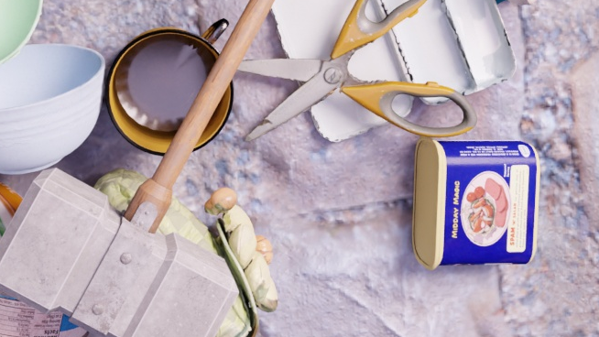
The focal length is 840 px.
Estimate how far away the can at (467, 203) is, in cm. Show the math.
Endpoints: (475, 140), (475, 264)
Real size ~ 11.1 cm
Apparent size = 264 - 140 = 124 px
Distance = focal length * real size / apparent size = 840 * 11.1 / 124 = 75.2 cm
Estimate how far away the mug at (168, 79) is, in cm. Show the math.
Endpoints: (161, 27), (161, 155)
Real size ~ 10.7 cm
Apparent size = 155 - 27 = 128 px
Distance = focal length * real size / apparent size = 840 * 10.7 / 128 = 70.2 cm
